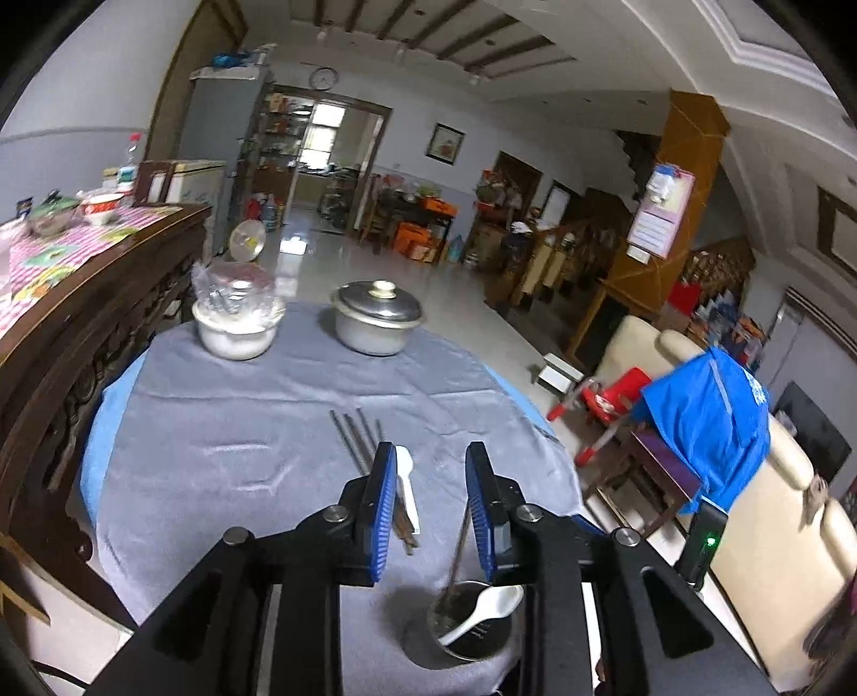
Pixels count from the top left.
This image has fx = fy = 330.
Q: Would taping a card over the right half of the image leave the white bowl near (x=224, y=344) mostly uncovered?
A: Yes.
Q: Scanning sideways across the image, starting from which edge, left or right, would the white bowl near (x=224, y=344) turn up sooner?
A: Left.
